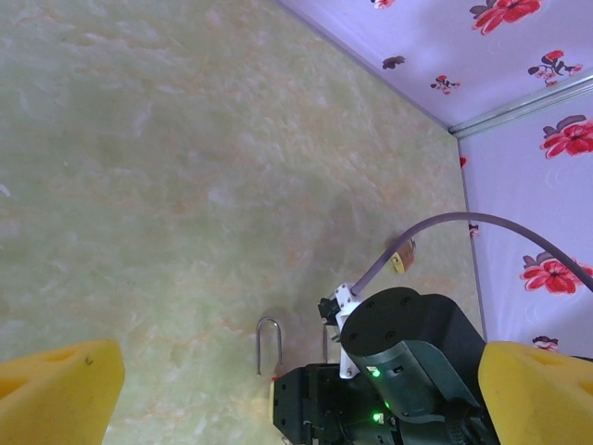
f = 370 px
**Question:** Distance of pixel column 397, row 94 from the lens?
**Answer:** 743 millimeters

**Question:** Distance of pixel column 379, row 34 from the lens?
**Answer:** 611 millimeters

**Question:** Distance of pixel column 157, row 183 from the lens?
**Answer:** 338 millimeters

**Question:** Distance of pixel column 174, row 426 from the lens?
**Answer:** 301 millimeters

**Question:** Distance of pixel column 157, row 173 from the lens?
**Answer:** 339 millimeters

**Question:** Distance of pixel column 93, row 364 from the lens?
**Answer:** 82 millimeters

